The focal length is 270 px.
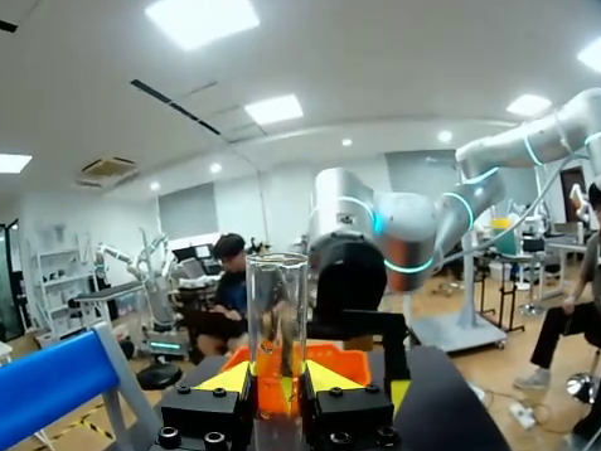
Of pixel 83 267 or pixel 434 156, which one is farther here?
pixel 434 156

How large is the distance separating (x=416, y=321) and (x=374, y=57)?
2601 millimetres

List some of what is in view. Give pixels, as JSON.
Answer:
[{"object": "upright test tube", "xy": [276, 309]}]

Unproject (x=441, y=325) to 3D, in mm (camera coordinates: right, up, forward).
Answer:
(1361, -888, 2155)

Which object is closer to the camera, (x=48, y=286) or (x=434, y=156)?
(x=48, y=286)

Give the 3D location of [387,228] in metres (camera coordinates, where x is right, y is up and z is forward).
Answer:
(0.125, -0.002, 0.373)

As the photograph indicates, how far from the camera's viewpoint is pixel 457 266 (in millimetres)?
3991

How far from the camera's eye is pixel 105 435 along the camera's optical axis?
955mm

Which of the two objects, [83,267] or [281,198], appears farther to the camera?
[281,198]

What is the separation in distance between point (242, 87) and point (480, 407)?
9.403ft

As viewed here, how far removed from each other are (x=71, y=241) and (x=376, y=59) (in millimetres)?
5179

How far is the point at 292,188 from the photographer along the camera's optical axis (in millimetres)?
5259

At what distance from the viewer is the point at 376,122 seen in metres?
3.62

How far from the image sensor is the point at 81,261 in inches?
139.29

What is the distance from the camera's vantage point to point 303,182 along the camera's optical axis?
523.8 cm

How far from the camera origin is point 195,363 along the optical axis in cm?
213.9

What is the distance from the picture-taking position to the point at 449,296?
3.31m

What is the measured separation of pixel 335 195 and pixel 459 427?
440 millimetres
